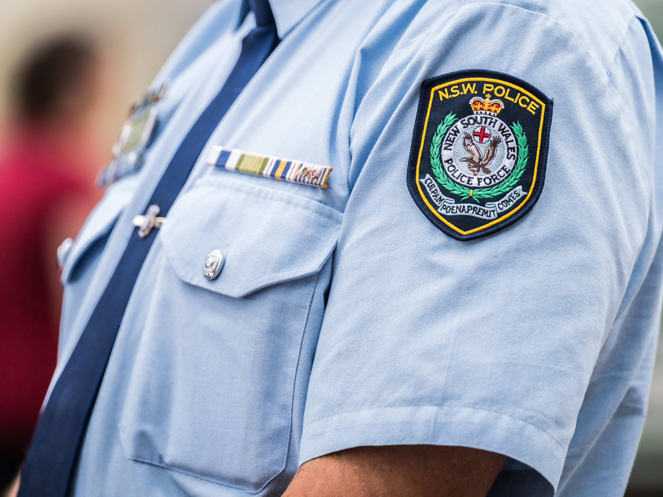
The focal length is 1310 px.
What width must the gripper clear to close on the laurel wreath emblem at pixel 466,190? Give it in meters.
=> 0.055 m
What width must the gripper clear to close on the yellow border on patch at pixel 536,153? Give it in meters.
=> 0.070 m
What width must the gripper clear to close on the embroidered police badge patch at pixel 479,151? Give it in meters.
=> 0.098 m
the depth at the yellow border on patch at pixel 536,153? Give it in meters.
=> 0.754 m
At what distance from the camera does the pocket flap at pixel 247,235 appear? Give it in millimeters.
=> 832 mm
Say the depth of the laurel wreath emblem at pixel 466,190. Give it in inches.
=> 29.8 in
